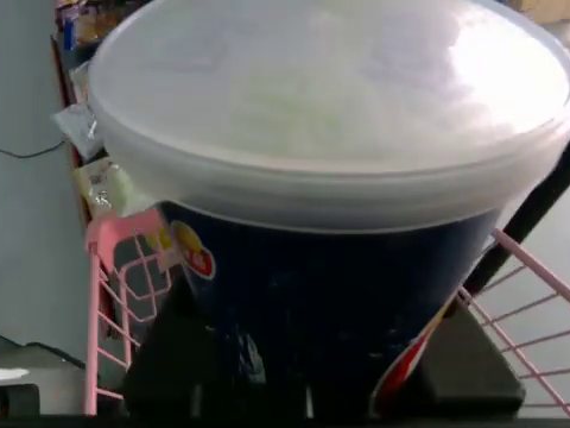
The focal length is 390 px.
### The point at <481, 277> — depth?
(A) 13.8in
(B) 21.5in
B

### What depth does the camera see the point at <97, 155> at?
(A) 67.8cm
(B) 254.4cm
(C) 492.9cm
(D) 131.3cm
A

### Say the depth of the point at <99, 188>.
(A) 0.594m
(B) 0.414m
A

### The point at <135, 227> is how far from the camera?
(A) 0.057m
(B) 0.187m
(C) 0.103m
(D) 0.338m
D

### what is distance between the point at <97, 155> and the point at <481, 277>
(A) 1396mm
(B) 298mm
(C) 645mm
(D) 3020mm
C

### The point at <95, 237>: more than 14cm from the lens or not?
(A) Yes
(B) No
A

